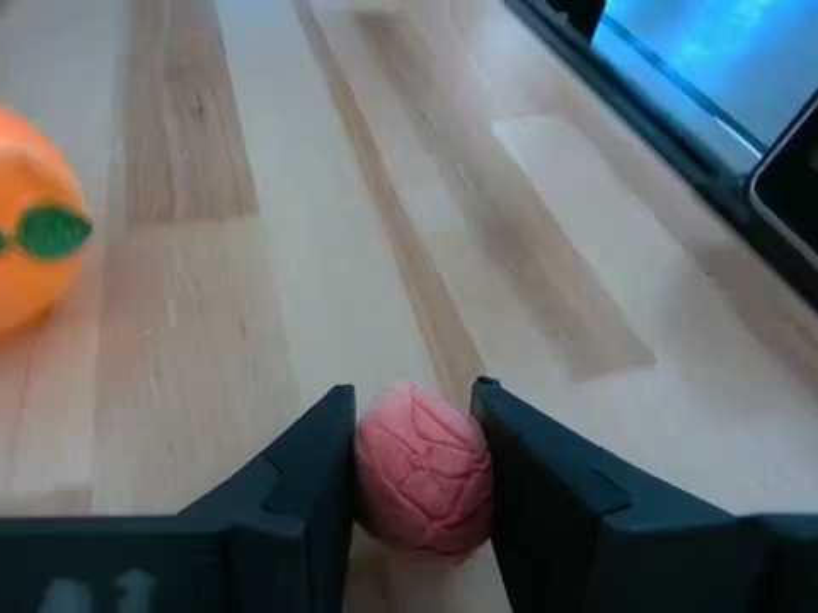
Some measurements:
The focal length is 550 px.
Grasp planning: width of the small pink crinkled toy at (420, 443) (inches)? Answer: 0.8 inches
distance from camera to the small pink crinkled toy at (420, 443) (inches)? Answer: 3.5 inches
